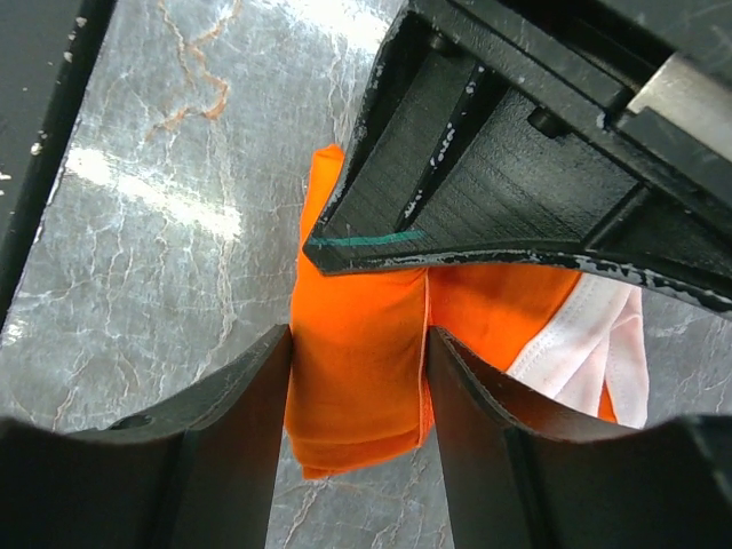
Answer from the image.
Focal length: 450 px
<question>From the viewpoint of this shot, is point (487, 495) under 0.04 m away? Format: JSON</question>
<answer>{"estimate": false}</answer>
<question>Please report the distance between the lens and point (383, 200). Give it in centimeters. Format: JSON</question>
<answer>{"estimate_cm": 12.1}</answer>
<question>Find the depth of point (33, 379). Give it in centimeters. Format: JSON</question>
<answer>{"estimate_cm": 16.9}</answer>
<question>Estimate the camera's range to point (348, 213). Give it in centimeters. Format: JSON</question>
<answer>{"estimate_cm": 13.0}</answer>
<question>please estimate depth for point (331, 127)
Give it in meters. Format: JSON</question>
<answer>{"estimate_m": 0.160}</answer>
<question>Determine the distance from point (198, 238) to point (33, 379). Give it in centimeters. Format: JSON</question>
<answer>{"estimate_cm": 8.4}</answer>
